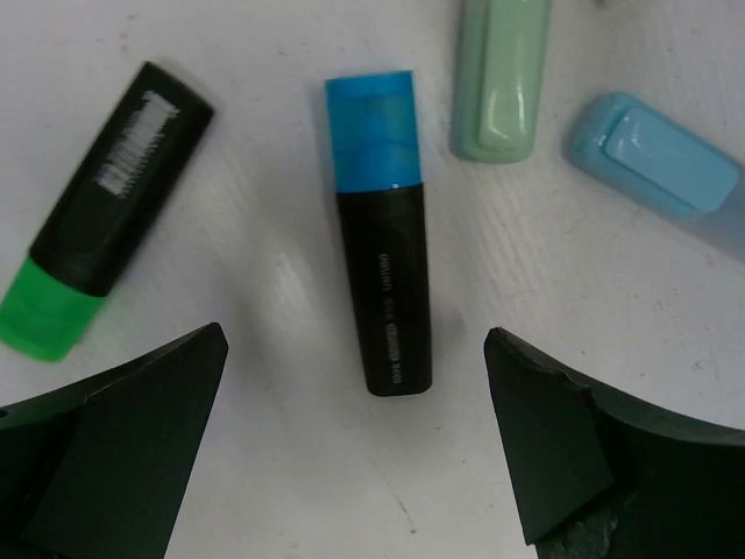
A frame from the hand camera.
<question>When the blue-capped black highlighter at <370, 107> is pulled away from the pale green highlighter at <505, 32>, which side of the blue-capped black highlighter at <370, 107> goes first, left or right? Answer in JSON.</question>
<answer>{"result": "left"}</answer>
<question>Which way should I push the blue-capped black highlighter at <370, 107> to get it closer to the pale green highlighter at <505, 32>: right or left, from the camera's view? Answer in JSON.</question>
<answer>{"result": "right"}</answer>
